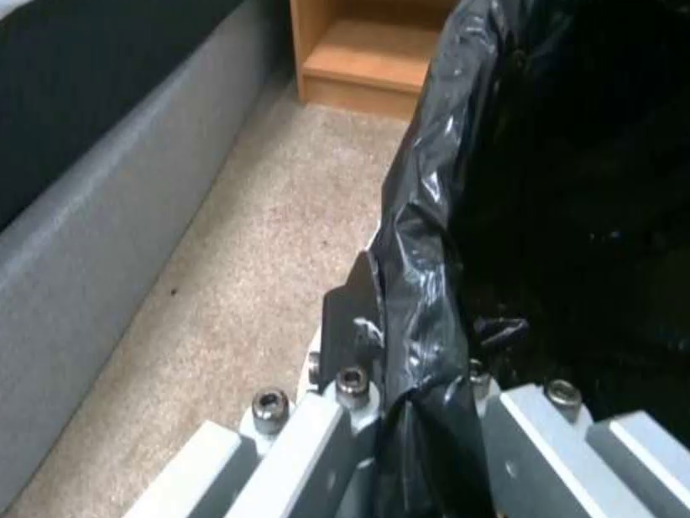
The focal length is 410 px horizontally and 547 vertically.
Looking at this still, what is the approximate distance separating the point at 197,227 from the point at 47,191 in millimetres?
243

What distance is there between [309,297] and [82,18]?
1.155 feet

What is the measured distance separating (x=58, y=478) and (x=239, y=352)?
0.220 m

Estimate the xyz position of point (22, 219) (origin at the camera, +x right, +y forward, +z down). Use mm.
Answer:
(-326, 400, -30)

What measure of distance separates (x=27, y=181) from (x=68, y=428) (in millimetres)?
219

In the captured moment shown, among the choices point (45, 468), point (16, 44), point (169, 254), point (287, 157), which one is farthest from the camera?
point (287, 157)

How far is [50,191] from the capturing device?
1.393 feet

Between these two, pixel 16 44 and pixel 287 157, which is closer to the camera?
pixel 16 44

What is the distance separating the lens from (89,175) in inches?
17.87

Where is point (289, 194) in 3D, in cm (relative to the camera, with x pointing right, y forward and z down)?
(-9.4, 69.5, -8.1)

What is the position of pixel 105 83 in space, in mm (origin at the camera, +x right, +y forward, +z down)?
(-272, 457, -149)

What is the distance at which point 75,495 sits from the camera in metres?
0.421

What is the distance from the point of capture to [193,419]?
468mm

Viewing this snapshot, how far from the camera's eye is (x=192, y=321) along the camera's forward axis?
547mm

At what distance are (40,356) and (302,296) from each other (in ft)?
1.004

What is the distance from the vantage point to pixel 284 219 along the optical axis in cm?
66.2

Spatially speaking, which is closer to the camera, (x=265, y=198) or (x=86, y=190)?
(x=86, y=190)

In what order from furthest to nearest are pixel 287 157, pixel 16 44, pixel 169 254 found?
pixel 287 157 > pixel 169 254 > pixel 16 44

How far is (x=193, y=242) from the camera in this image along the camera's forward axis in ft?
2.083

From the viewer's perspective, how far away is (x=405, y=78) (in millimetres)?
791

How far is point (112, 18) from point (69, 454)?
37.0cm

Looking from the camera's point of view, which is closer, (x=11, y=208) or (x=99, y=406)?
(x=11, y=208)

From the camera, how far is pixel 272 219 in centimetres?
66.2
